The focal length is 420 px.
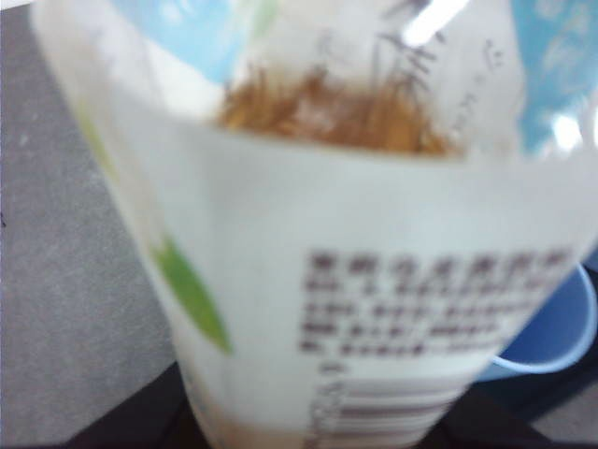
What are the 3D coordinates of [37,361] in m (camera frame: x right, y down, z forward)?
(-0.183, 0.093, 0.290)

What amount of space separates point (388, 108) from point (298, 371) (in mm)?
103

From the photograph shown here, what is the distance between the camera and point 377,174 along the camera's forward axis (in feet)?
0.27

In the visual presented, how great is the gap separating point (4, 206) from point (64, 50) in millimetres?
219

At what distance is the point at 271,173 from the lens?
8.3 centimetres

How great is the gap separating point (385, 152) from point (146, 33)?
8.9 cm

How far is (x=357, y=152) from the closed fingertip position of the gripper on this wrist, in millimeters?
57

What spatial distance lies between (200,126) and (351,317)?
0.06 m

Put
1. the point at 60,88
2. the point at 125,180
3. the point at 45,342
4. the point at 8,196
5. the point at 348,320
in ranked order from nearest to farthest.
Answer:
the point at 348,320, the point at 125,180, the point at 45,342, the point at 8,196, the point at 60,88

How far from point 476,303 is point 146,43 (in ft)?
0.42

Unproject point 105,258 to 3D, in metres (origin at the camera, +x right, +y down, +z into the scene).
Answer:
(-0.155, 0.026, 0.330)

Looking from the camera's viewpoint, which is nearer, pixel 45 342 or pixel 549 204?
pixel 549 204

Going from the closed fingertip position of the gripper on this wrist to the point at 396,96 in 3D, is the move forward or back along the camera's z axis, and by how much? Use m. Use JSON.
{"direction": "forward", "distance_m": 0.020}

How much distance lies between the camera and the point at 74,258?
0.33 m

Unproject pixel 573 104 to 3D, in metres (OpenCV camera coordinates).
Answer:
(0.097, -0.044, 0.154)

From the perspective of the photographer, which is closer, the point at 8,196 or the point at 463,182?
the point at 463,182

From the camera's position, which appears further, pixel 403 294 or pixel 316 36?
pixel 316 36

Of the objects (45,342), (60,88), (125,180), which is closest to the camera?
(125,180)

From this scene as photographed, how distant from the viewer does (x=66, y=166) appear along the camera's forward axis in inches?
14.60

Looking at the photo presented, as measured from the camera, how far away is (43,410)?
275mm

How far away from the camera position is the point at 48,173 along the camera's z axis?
14.43 inches

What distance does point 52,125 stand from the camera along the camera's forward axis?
0.39 metres

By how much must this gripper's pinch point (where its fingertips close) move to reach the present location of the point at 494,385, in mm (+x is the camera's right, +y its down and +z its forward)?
(129, 81, 170)

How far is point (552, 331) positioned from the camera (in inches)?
8.78

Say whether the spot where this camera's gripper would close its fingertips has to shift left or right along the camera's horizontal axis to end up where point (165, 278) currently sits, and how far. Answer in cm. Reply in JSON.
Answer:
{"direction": "left", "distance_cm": 3.8}

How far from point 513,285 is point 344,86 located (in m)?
0.08

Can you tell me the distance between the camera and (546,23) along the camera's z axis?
0.523 ft
